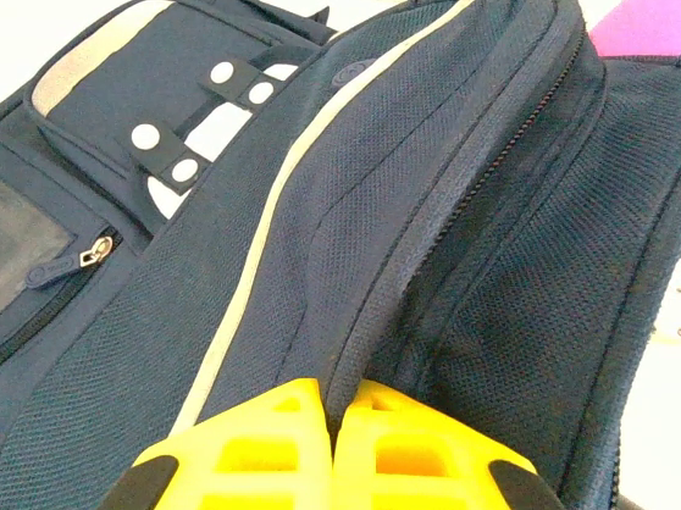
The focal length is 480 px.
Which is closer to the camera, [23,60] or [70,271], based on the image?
[70,271]

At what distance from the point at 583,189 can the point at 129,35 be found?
12.40 inches

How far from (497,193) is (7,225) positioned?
0.263 m

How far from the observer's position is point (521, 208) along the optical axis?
0.109 m

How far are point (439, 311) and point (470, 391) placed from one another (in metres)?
0.018

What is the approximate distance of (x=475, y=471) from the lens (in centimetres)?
6.2

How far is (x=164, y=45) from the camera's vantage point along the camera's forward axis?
31.0 centimetres

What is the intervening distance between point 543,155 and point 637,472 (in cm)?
35.9

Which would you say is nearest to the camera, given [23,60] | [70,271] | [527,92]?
[527,92]

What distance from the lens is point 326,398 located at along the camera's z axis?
0.081 m

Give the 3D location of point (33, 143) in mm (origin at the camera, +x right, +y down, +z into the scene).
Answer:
(-184, -67, 280)

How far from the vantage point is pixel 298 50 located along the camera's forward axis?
1.014ft

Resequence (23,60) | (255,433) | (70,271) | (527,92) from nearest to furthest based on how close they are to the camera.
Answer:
(255,433) < (527,92) < (70,271) < (23,60)

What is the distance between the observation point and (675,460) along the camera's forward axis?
369mm

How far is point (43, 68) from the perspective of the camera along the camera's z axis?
29.9 centimetres

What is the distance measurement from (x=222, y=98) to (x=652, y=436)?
1.317 ft

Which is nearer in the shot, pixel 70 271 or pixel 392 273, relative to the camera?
pixel 392 273

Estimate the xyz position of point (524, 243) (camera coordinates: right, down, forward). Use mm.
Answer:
(41, -3, 108)

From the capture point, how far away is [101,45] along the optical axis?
0.311 meters

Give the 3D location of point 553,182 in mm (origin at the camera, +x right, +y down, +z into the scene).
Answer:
(49, -17, 111)

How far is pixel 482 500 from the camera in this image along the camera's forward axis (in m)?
0.056

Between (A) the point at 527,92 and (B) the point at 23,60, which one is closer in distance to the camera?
(A) the point at 527,92

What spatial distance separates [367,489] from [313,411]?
0.021m
